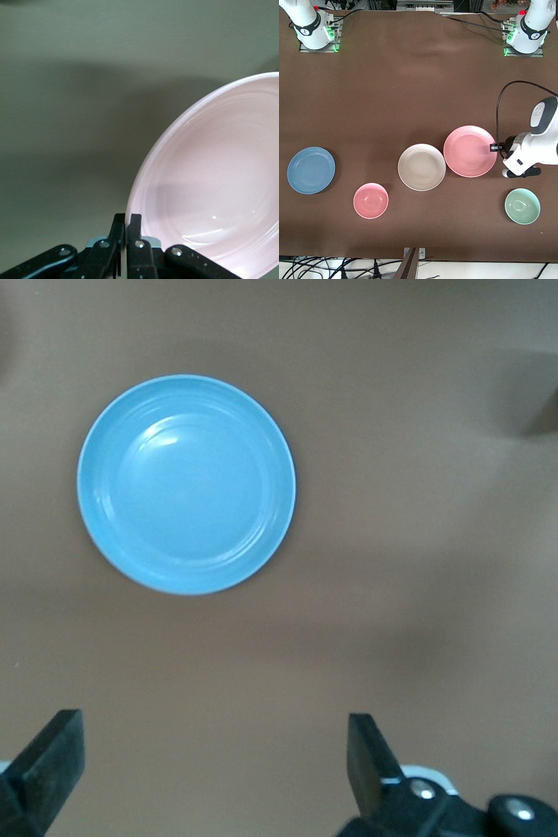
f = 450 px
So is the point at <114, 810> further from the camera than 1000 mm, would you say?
No
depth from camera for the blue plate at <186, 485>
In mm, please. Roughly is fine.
424
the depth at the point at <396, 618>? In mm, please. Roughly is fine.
477
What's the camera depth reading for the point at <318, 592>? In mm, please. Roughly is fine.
463
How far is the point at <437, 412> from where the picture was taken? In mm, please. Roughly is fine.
437
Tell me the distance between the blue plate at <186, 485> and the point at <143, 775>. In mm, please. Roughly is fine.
326
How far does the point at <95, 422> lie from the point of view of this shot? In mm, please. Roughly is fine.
392
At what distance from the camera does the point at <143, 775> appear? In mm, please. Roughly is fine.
489
